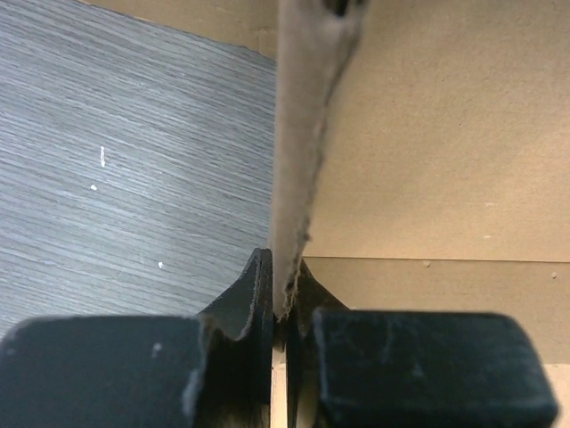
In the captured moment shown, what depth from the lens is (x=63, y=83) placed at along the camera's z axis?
0.609ft

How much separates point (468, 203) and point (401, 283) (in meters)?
0.057

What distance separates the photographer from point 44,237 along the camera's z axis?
19.0 cm

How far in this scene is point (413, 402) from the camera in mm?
29

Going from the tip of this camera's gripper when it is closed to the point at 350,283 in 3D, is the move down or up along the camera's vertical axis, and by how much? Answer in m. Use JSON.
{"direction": "down", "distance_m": 0.020}

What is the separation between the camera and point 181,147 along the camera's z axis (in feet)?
0.636

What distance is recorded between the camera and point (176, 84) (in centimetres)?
19.1

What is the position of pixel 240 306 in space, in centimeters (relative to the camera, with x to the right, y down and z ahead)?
(-1.1, 2.2, 8.5)

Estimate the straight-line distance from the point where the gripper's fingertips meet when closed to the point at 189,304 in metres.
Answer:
0.079

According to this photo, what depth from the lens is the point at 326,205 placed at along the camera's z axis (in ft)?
0.607

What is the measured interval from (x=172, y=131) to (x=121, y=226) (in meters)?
0.060

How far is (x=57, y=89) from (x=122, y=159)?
1.94 inches

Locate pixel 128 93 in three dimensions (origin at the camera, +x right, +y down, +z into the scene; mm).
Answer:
(-86, -67, 189)

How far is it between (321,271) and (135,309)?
0.108 meters

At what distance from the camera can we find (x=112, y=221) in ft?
0.632

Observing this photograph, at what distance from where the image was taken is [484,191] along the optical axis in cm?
17.8

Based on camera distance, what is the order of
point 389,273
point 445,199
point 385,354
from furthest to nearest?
point 389,273 → point 445,199 → point 385,354

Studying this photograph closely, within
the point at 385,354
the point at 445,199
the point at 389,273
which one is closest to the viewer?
the point at 385,354

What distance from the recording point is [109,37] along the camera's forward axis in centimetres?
18.6

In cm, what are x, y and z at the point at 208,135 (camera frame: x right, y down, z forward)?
(-4.3, -4.5, 19.5)

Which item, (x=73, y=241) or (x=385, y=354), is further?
(x=73, y=241)

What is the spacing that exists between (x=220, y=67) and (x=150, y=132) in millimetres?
53

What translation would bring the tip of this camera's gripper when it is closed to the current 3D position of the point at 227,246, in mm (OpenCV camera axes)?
(-30, -1, 50)

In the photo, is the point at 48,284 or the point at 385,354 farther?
the point at 48,284

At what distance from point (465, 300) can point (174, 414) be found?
20.4cm

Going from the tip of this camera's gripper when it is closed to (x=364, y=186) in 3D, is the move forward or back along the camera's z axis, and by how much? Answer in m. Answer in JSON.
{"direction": "forward", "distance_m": 0.029}

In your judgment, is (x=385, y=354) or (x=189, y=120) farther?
(x=189, y=120)
